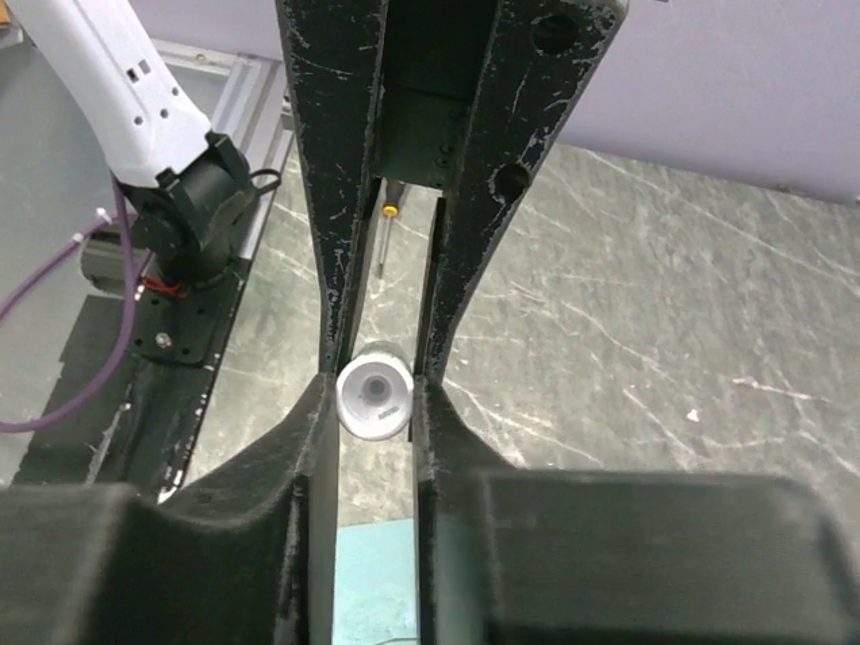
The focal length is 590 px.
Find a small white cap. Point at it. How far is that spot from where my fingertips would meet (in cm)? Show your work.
Where the fingertips would meet: pixel (382, 391), depth ≈ 14.9 cm
Small white cap: pixel (372, 384), depth ≈ 14.1 cm
Ahead = object depth - fingertip depth = 14.1 - 14.9 = -0.8 cm
Right of the fingertips ≈ -0.2 cm
Down from the fingertips ≈ -0.3 cm
Straight-line distance = √(ahead² + right² + down²) = √((-0.8)² + (-0.2)² + (-0.3)²) = 0.9 cm
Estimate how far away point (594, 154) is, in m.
0.70
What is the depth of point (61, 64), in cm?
35.0
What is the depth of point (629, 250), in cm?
63.6
